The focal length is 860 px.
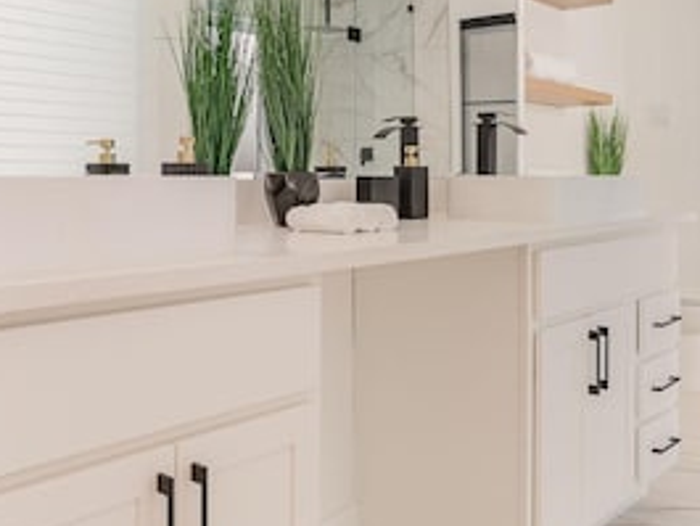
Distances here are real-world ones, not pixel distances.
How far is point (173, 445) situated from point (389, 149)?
119 centimetres

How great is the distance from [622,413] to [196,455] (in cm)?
142

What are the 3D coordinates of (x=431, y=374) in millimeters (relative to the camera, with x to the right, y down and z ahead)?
(205, 263, 2140)

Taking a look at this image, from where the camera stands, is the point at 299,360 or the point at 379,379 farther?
the point at 379,379

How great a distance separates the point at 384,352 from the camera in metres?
2.25

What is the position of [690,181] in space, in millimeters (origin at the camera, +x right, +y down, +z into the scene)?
(1725, -415, 4211)

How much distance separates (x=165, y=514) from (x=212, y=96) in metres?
0.76

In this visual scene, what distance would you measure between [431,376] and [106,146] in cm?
106

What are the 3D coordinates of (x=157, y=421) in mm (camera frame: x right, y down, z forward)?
(-233, 188, 1104)

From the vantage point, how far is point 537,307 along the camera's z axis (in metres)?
1.93

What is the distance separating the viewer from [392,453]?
2269 millimetres

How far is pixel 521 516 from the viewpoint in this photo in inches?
78.2

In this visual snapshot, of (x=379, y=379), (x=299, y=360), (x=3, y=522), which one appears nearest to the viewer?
(x=3, y=522)

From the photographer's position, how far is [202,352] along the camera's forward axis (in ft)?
3.78

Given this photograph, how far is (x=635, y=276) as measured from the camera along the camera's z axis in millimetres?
2291

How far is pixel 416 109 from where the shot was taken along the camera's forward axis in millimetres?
2217

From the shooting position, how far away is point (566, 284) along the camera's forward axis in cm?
201

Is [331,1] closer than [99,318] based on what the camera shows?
No

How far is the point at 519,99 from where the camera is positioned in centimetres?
257

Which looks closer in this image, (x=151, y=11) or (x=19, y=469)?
(x=19, y=469)

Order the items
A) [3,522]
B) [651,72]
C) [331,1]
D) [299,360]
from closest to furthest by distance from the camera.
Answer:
[3,522] → [299,360] → [331,1] → [651,72]

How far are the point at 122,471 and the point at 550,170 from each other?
2.46 meters

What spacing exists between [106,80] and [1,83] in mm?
181
